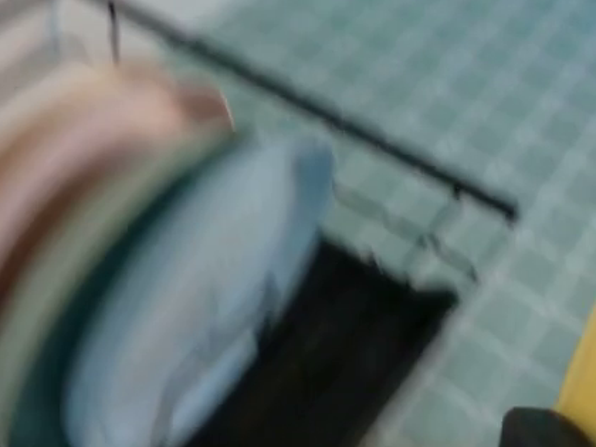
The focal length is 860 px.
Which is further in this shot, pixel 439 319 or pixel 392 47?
pixel 392 47

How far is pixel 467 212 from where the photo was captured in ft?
2.00

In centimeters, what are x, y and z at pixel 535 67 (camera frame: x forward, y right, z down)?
(73.3, 19.4, -12.8)

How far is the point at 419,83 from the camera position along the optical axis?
0.69 meters

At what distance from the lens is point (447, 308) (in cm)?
52.6

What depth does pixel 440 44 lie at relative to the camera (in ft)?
2.41

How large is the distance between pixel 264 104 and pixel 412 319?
0.22 metres

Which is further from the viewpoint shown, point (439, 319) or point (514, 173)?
point (514, 173)

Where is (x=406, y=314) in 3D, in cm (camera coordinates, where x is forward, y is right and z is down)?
(52.5, 6.5, 5.5)

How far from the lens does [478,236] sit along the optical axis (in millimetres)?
596

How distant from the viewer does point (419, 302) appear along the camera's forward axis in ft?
1.75

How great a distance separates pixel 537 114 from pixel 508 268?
0.555ft

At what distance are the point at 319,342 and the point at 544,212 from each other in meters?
0.21

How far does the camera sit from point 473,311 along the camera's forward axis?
1.796ft

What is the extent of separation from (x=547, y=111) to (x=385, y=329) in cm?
27.4

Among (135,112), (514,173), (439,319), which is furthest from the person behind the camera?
(514,173)

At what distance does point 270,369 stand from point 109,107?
202mm

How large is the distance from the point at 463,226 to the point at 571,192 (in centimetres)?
9.2

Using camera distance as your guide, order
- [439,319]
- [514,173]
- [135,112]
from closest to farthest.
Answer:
[135,112] < [439,319] < [514,173]

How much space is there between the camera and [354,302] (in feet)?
1.72

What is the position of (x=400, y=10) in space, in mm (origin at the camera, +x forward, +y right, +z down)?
(762, 88, -184)

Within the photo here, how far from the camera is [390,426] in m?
0.48
